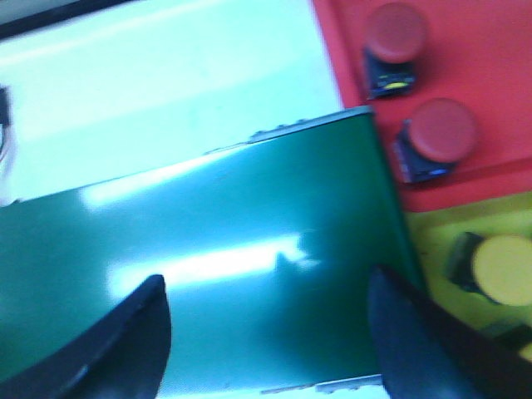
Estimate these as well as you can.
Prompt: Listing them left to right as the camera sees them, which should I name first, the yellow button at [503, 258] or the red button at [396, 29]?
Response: the red button

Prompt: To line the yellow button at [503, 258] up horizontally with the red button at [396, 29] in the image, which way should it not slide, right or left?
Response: right

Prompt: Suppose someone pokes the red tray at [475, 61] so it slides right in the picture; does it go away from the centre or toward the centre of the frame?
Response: away from the centre

